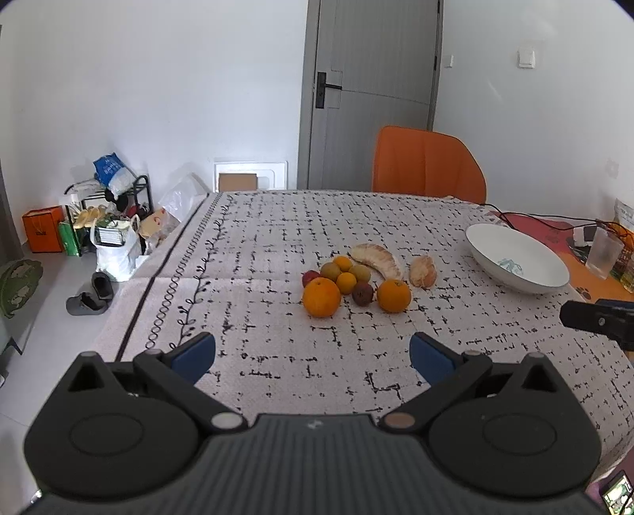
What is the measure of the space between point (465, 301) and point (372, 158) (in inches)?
66.22

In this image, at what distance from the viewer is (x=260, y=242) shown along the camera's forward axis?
1.455 feet

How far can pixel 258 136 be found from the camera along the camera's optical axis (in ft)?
5.552

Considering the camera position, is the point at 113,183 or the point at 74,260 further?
the point at 74,260

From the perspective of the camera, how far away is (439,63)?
1.495 meters

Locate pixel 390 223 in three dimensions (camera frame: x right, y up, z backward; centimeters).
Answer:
(14.1, 7.9, -53.9)

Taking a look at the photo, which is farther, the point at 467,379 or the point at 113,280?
the point at 113,280

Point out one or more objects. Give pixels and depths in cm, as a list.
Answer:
- orange chair (428, 164): 96.3 cm
- patterned tablecloth (277, 357): 26.0 cm
- white bowl (515, 260): 44.9 cm
- fruits (359, 277): 36.1 cm
- table (277, 222): 51.0 cm

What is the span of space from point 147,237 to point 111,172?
19.91 inches

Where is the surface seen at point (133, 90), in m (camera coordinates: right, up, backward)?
(-1.166, 1.122, -1.384)

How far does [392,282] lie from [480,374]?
0.253 m

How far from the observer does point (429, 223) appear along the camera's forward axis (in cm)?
55.6

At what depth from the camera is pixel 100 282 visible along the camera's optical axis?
1419mm

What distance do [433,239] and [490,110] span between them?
1.211 m

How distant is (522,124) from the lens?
3.156 feet

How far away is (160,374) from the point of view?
0.245ft

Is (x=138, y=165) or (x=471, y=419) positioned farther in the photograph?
(x=138, y=165)

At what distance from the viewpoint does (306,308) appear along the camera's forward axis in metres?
0.309
